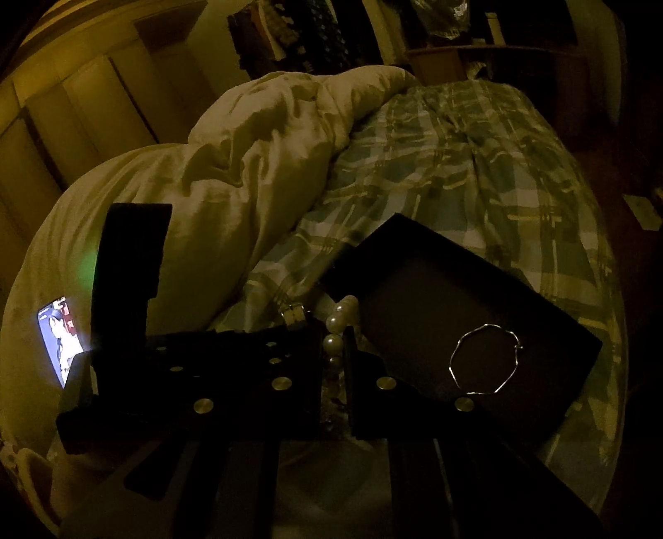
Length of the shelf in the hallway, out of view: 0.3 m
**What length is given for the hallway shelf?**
The hallway shelf is given as 0.3 m long.

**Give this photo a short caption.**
Gripper over a dim bed

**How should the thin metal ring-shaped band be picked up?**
Grip it lightly by its edge so the thin band doesn't bend.

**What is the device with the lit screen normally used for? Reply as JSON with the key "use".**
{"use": "making calls, messaging and viewing content"}

**Depth check: which is nearer the camera, the point at x=506, y=147 or the bunched cream duvet at x=248, y=166?**
the point at x=506, y=147

